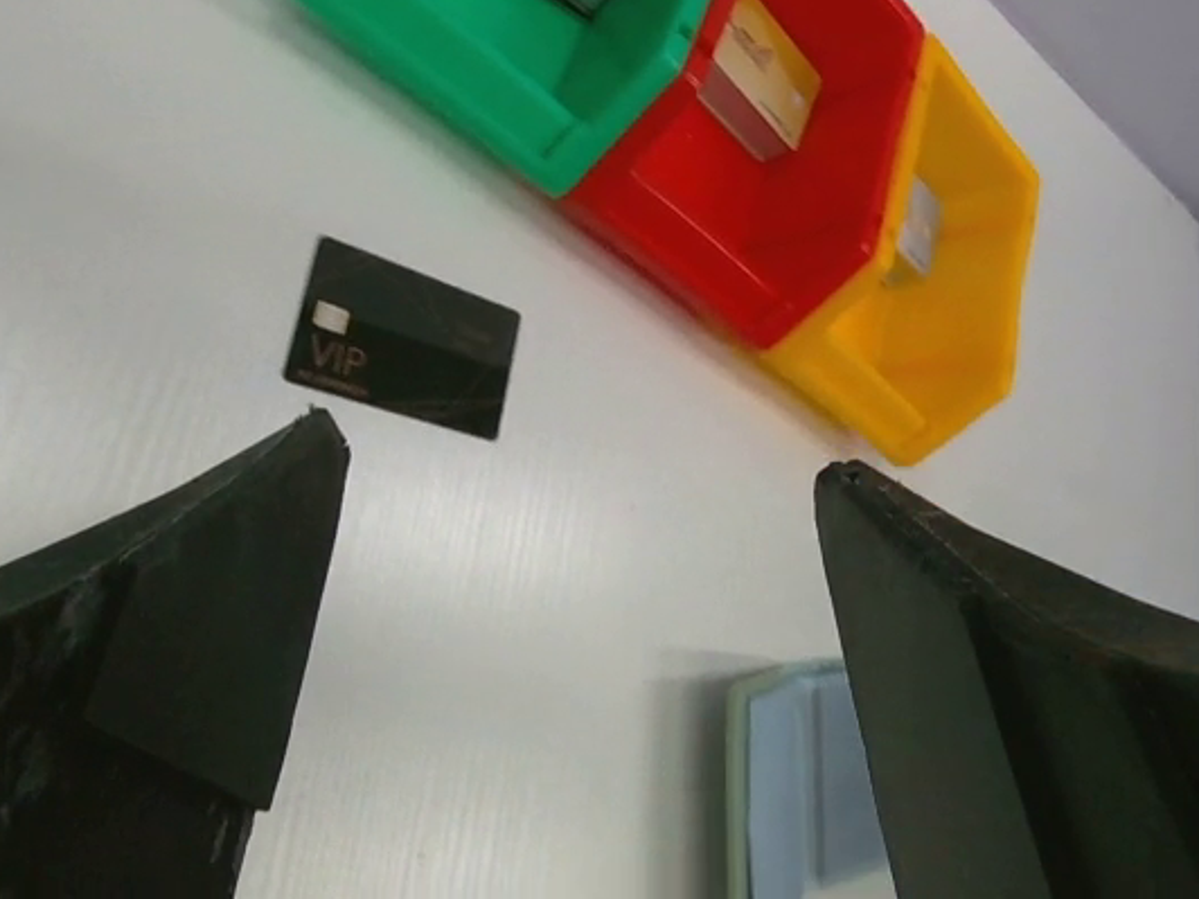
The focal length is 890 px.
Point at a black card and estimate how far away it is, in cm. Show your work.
Location: (397, 341)
Edges: (302, 307), (507, 368)
Size in pixels = sqrt((507 - 302)^2 + (368 - 307)^2) = 214 px
Real size: about 8.1 cm
Distance from the camera = focal length * real size / size in pixels = 890 * 8.1 / 214 = 33.7 cm
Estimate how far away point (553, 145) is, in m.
0.328
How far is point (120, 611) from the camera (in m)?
0.084
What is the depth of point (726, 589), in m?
0.405
